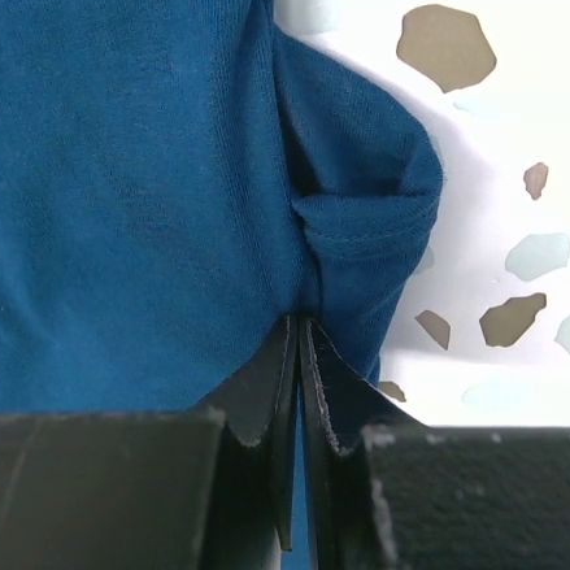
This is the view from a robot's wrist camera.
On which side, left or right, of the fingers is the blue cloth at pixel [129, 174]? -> left
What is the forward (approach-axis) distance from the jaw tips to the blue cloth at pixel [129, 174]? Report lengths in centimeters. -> approx. 2.1 centimeters
